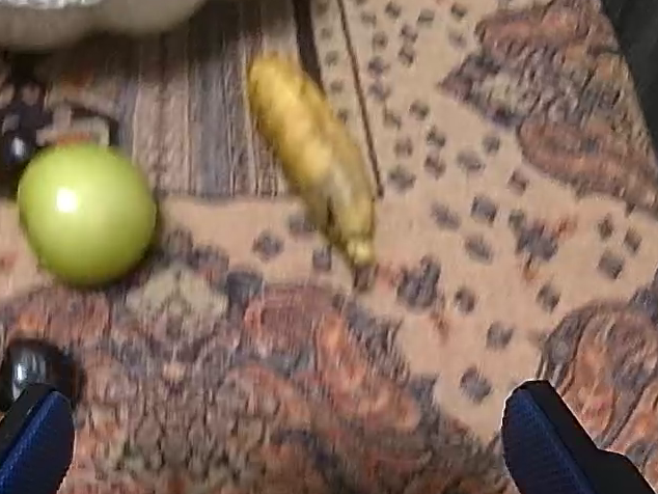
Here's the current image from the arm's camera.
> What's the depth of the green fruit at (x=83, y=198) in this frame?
Roughly 19.8 cm from the viewpoint.
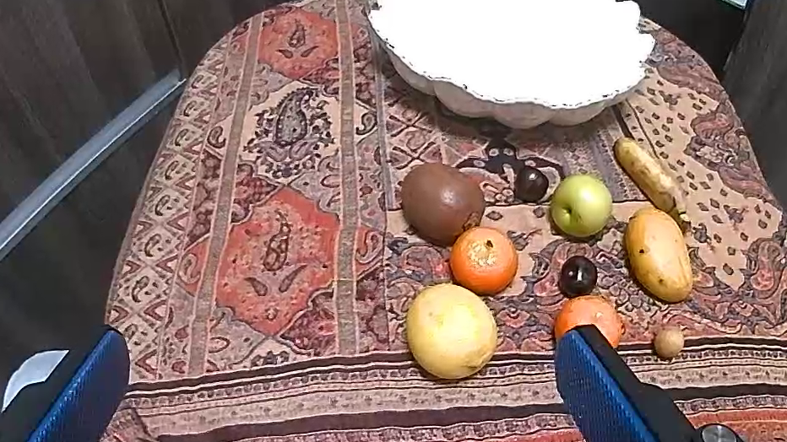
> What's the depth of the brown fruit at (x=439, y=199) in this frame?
Roughly 35.9 cm from the viewpoint.
